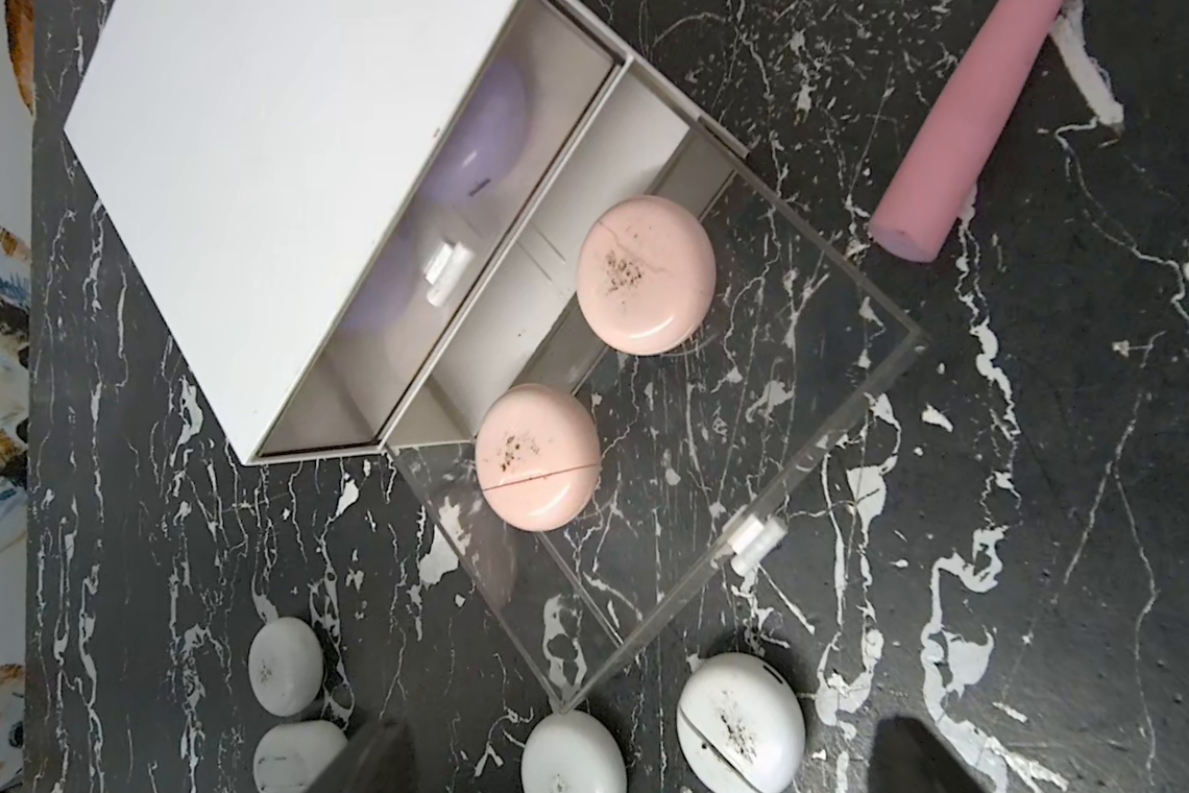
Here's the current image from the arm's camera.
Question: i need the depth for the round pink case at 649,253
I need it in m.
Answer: 0.23 metres

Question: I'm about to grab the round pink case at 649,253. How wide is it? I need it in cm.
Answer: 5 centimetres

